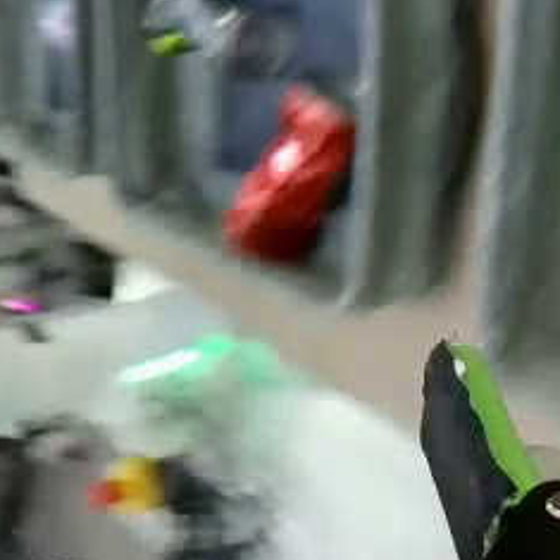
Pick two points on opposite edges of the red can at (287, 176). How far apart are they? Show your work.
Real span ≈ 5.6 cm
Endpoints: (258, 162), (339, 203)
Span in the image = √((339 − 258)² + (203 − 162)²) = 91 px
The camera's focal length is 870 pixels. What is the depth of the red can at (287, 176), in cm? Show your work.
Depth = focal length × real span ÷ span in the image = 870 × 5.6 ÷ 91 = 53.5 cm
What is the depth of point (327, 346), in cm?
56.9
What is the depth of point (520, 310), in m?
0.361
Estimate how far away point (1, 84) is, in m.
0.958
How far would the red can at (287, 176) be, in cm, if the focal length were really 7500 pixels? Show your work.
Depth = focal length × real span ÷ span in the image = 7500 × 5.6 ÷ 91 = 461.5 cm
